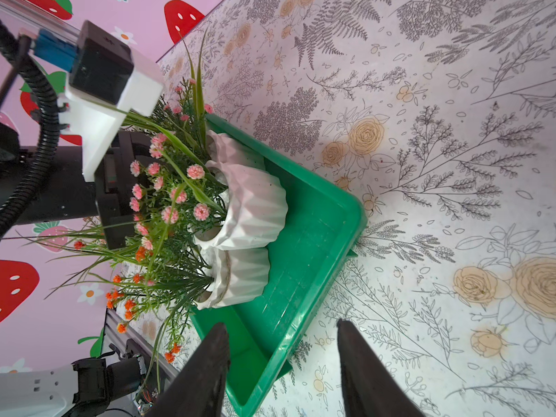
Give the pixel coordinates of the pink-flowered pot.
[251, 209]
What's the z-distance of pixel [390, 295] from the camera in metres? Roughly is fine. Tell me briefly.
The camera depth at pixel [390, 295] is 0.22 m.
